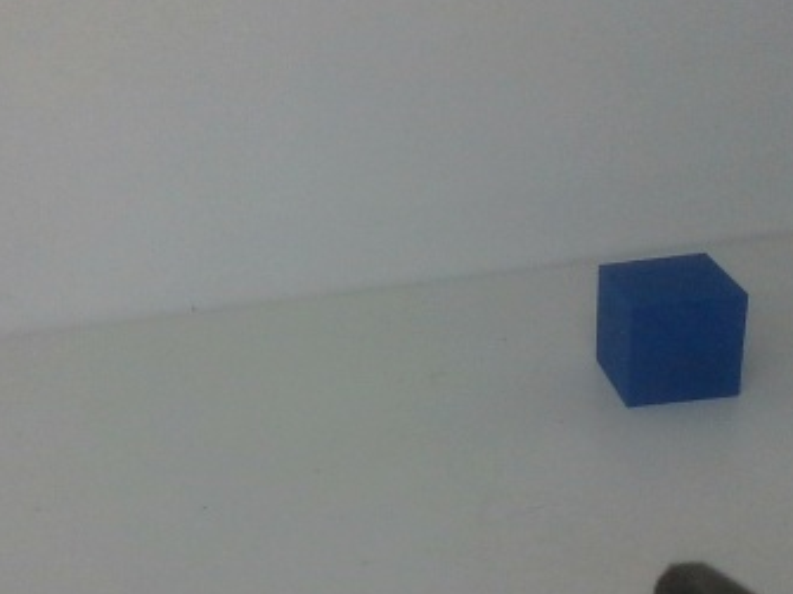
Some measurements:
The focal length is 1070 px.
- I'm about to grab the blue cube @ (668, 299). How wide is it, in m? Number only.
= 0.066
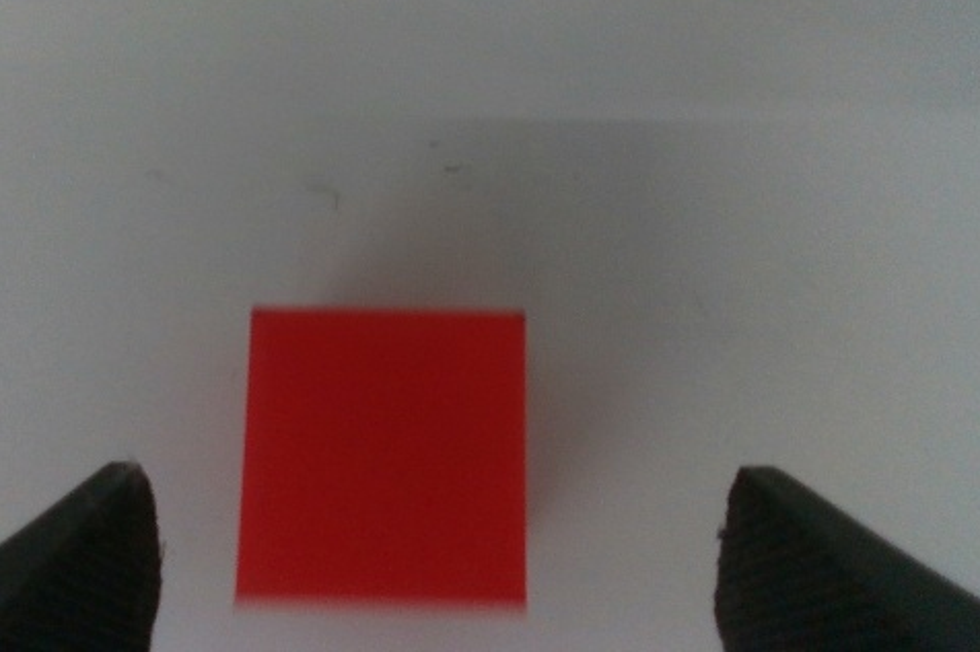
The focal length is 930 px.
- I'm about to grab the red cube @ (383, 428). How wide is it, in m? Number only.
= 0.048
